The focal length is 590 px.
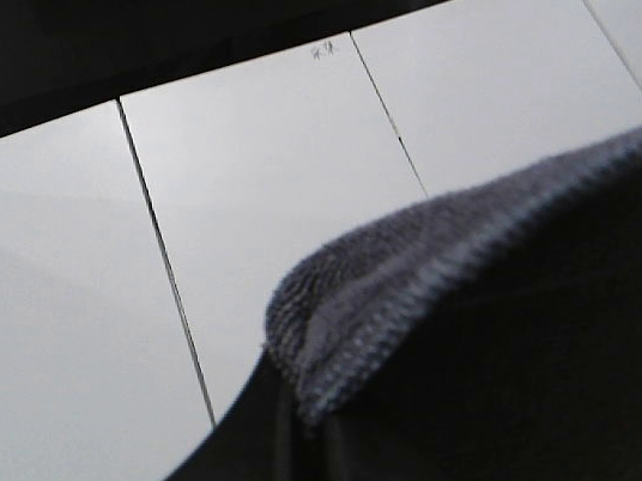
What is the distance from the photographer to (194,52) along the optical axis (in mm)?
2704

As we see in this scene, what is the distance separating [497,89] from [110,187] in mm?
625

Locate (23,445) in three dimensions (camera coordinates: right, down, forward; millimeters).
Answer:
(-372, 256, 741)

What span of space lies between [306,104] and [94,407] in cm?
53.6

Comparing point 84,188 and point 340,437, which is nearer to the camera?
point 340,437

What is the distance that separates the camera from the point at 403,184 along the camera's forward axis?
891mm

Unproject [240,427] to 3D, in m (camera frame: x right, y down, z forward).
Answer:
(-0.011, 0.026, 0.084)

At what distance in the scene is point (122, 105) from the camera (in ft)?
3.03

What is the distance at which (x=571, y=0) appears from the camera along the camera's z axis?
1.03m

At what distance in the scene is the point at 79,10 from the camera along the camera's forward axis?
2.37 meters

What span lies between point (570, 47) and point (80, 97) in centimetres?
226.9

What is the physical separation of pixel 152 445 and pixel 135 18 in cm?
219.2

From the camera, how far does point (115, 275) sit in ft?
2.71

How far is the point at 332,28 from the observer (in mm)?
2843

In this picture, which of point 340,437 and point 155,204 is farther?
point 155,204

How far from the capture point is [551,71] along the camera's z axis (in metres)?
0.98

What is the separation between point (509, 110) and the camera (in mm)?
946

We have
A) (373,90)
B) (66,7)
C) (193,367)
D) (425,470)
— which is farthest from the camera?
(66,7)

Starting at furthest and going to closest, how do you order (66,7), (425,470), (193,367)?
(66,7) > (193,367) > (425,470)

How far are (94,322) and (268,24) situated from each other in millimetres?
2236

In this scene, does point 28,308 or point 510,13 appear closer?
point 28,308

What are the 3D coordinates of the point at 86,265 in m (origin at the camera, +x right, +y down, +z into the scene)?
(-0.331, 0.035, 0.829)

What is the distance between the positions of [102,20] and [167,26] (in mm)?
272
